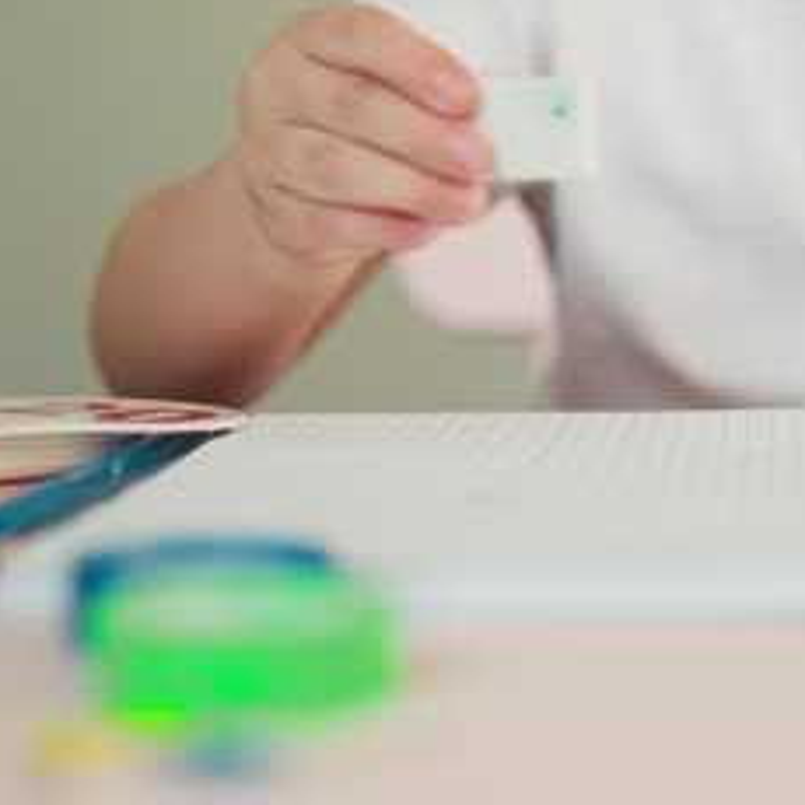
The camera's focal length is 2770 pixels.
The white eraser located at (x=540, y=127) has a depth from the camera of 64.0 cm.
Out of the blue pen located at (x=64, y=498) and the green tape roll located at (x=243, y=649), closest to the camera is the green tape roll.
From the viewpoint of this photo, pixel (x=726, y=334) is 81.0 cm away.
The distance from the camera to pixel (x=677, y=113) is 82.5 cm.
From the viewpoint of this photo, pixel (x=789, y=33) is 81.0 cm away.
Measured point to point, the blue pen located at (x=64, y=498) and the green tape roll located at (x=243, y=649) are 13.1 cm apart.
